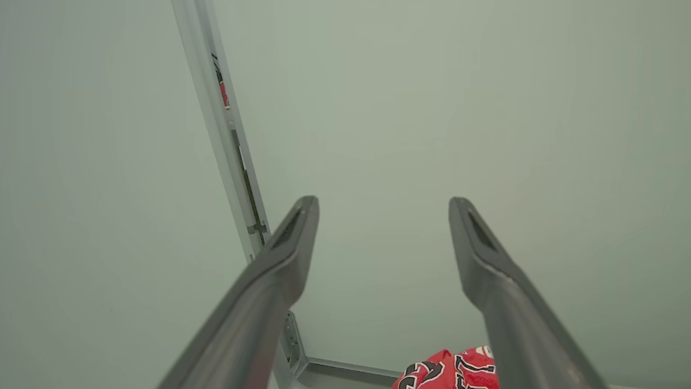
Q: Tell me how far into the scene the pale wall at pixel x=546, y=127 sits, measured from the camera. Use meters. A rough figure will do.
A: 0.52 meters
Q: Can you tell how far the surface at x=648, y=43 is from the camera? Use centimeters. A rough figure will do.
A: 42 centimeters
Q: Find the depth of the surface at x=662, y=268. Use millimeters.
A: 499 millimeters
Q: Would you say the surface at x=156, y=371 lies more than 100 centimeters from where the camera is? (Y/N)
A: N
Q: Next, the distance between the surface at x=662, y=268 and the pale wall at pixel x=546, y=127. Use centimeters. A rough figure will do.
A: 32 centimeters
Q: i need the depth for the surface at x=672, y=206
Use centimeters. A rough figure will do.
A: 47 centimeters
